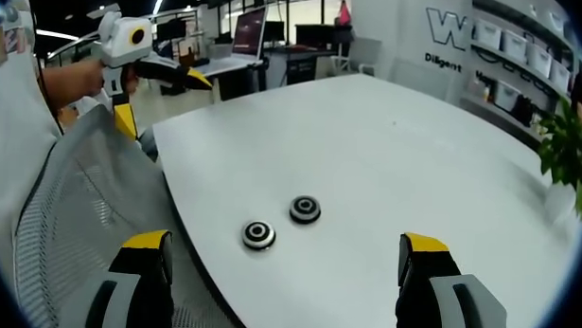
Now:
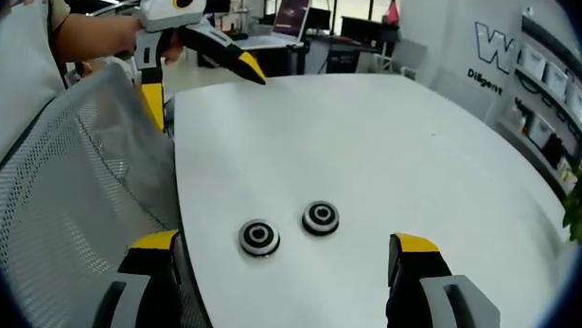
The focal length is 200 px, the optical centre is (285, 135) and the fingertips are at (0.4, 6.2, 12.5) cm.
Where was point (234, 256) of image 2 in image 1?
[238, 251]
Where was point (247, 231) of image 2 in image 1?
[247, 230]
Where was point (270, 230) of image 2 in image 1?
[266, 226]
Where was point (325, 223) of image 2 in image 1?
[309, 212]
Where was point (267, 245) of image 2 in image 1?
[266, 239]
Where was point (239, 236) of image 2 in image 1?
[241, 234]
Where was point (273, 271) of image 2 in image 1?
[274, 260]
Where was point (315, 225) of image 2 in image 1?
[301, 215]
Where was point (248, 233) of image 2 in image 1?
[248, 231]
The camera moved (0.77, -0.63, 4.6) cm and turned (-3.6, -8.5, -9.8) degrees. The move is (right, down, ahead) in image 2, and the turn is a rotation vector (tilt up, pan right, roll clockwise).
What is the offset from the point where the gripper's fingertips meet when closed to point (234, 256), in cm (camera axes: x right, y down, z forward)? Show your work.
Same point in image 1: (238, 251)
Lens distortion: noticeable, but triangulation still works here
Without the rotation = (238, 251) rotated by (3.6, 8.5, 9.8) degrees = (253, 225)
Disparity in y = 225 - 256 = -31 px
Pixels from centre = 225 - 135 = 90 px
Depth = (focal length · move down - pixels from centre · move ahead) / disparity = (200 · (-0.63) - 90 · 4.6) / (-31) = (-126 - 414) / (-31) = -540 / (-31) = 17.4 cm
Right of the camera ≈ -5.3 cm
Down from the camera ≈ 12.5 cm
From the fingertips = (right, down, depth) - fingertips = (-5.3, 12.5, 17.4) - (0.4, 6.2, 12.5) = (-5.7, 6.3, 4.9) cm
Is that point where the fingertips would close? no
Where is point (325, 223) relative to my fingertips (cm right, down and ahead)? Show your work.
Same point in image 1: (309, 212)
Lens distortion: too large to triangulate
Depth ≈ 20.6 cm
Right of the camera ≈ 4.4 cm
Down from the camera ≈ 9.9 cm
From the fingertips = (right, down, depth) - fingertips = (4.4, 9.9, 20.6) - (0.4, 6.2, 12.5) = (4.0, 3.7, 8.1) cm
Is that point where the fingertips would close? no
